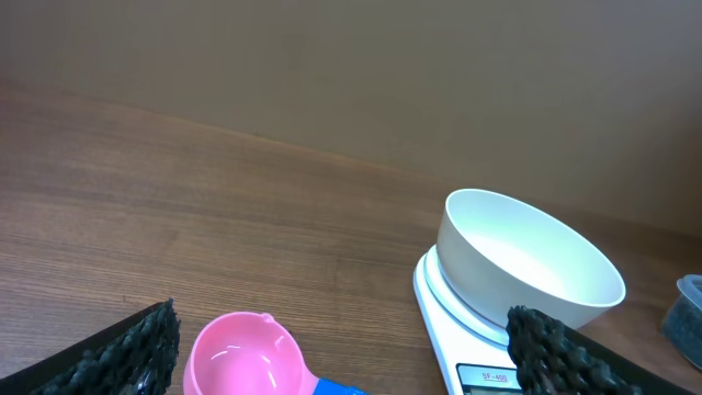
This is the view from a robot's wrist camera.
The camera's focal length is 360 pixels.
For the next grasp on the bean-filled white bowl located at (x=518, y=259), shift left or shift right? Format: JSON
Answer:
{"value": "right"}
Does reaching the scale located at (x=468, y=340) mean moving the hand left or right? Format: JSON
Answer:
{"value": "right"}
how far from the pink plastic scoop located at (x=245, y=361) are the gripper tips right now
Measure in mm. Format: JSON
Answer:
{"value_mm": 178}
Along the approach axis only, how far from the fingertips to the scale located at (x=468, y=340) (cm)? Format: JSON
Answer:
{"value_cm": 15.0}
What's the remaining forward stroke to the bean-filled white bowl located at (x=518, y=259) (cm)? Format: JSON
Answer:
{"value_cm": 25.7}
